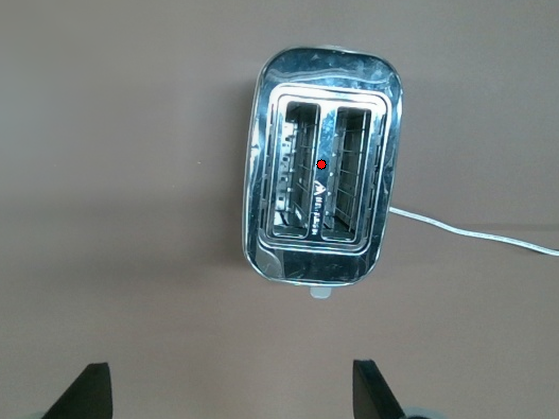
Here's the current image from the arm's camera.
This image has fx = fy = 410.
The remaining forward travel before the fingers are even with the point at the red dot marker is 27cm.
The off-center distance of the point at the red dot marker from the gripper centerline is 8cm right.
